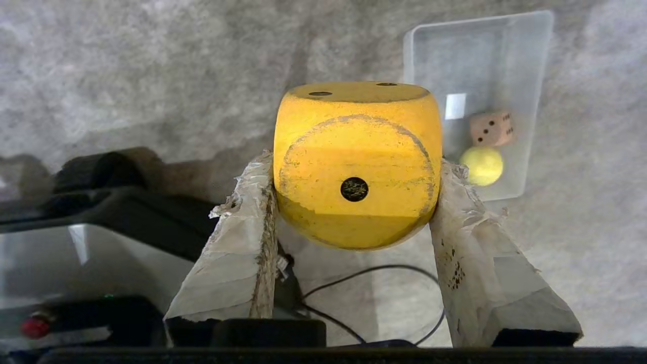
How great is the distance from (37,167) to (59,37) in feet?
0.75

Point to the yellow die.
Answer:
(357, 152)

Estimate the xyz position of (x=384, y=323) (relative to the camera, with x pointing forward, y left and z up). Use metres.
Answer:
(0.731, -0.139, -0.317)

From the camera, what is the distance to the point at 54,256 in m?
0.32

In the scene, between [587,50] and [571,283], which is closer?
[587,50]

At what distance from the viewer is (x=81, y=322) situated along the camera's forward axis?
1.166 feet

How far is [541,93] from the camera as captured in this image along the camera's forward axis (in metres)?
0.53

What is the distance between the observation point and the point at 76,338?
0.36 meters

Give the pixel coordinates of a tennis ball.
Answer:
(481,165)

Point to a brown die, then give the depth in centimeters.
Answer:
(491, 128), 49.3 centimeters

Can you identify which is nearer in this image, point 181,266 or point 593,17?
point 181,266

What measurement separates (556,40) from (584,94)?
0.11 m

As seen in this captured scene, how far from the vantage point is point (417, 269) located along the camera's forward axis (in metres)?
0.67

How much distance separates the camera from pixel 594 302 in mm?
730

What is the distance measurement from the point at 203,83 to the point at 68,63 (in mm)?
197

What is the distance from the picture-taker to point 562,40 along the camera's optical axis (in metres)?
0.49

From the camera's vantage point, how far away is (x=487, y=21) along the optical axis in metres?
0.48

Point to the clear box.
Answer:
(419, 50)

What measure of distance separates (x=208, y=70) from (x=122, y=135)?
18.4 centimetres

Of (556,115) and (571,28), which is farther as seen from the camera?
(556,115)

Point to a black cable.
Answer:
(353, 275)

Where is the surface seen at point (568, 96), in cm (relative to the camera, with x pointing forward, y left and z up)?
(53.2, -40.8, 14.5)
